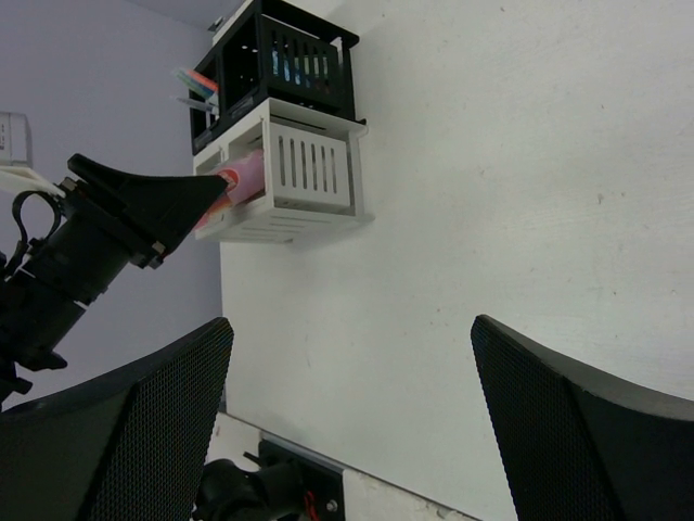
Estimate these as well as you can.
The white slatted box at (311, 195) right of the gripper? Write 1 for yes and 0 for no.
0
depth from camera for the white slatted box at (311, 195)
[m] Digits only.
0.427
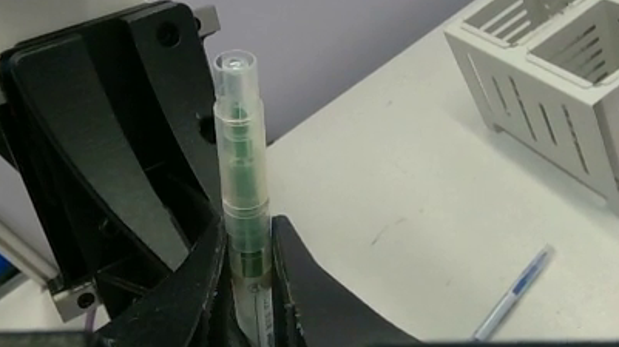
The blue pen at (531, 270) right of the gripper? Write 1 for yes and 0 for no.
1
depth from camera for the blue pen at (531, 270)
[m] Digits only.
0.490
